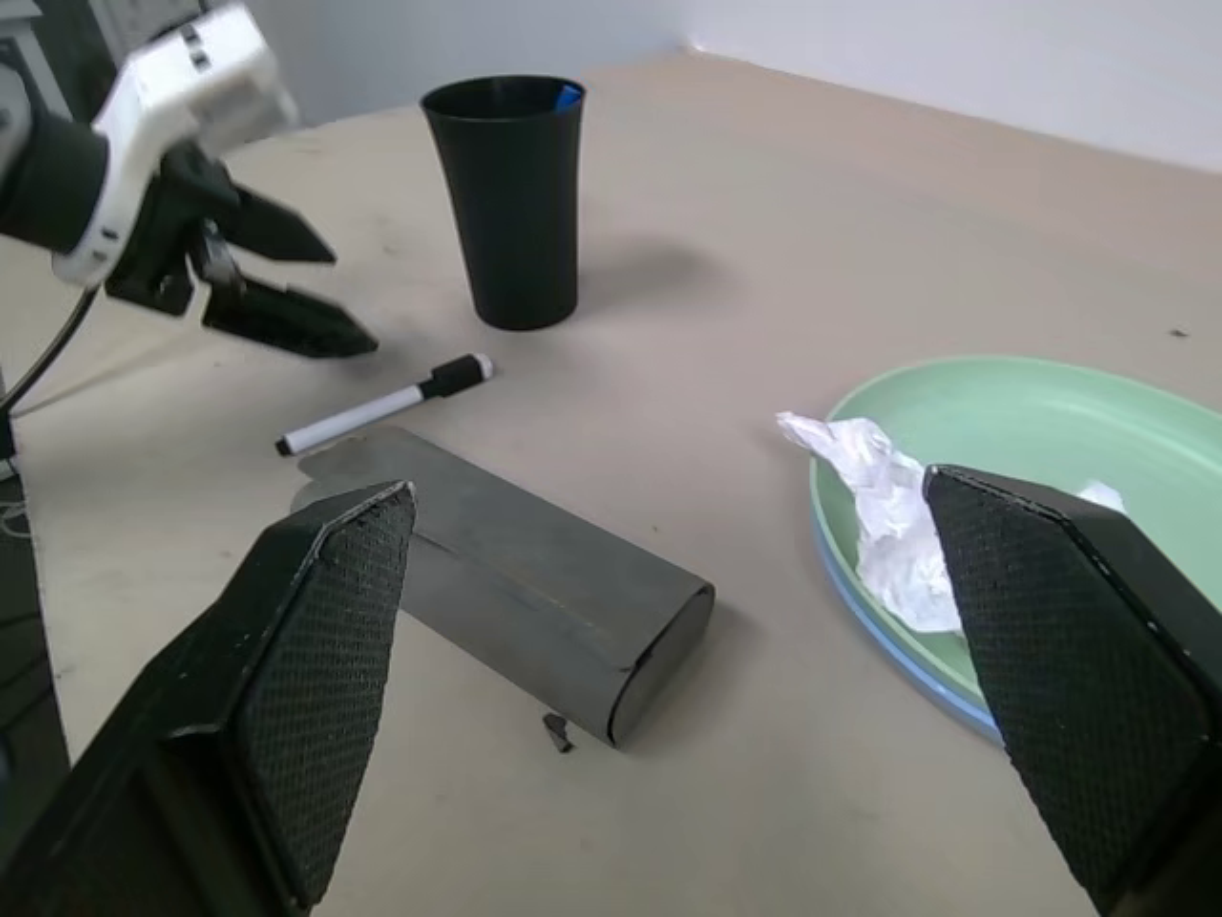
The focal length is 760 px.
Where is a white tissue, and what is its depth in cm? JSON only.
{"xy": [902, 564], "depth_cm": 23.0}
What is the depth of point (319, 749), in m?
0.070
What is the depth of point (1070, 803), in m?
0.071
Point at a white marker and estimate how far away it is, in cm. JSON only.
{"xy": [468, 371], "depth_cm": 38.1}
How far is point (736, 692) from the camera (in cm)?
24.4
